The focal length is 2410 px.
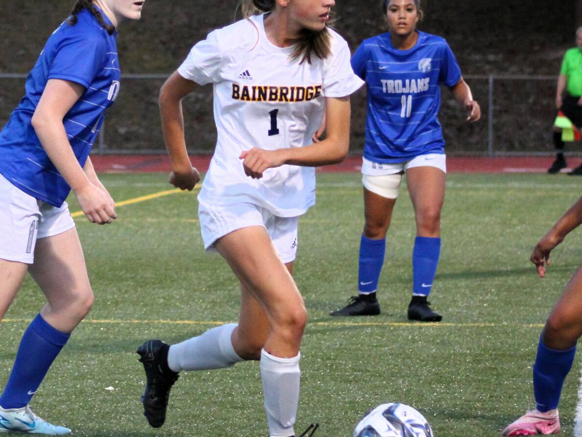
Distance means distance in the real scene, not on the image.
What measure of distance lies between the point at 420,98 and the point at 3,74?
3383 cm

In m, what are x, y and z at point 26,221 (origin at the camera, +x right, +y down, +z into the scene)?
(-0.88, 0.01, 8.06)

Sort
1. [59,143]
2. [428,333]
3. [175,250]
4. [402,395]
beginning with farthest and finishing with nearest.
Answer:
[175,250]
[428,333]
[402,395]
[59,143]

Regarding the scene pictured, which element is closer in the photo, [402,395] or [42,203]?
[42,203]

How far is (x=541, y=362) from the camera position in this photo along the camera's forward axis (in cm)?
872

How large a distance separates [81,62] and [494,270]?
10.4 meters

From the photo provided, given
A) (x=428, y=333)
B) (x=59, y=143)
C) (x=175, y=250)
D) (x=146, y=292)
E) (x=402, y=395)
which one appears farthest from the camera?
(x=175, y=250)

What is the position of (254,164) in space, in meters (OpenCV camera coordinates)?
(-0.11, -0.16, 7.36)

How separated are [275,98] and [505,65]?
46465 mm

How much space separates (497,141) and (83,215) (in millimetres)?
23721

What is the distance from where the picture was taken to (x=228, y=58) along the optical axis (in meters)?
7.96

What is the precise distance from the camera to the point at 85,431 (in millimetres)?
8939

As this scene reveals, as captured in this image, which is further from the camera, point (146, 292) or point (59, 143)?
point (146, 292)

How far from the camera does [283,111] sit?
802cm

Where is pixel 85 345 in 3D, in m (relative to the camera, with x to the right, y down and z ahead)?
(-1.04, 0.64, 12.28)

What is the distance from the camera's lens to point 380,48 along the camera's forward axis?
1419 centimetres

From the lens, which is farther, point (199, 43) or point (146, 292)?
point (146, 292)

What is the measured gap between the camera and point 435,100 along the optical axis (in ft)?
46.8

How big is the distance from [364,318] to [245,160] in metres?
6.63

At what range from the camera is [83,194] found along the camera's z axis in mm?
7424

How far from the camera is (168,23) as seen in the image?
5825cm

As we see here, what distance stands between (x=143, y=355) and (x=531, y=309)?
5.91 m

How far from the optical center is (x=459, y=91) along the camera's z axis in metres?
14.3
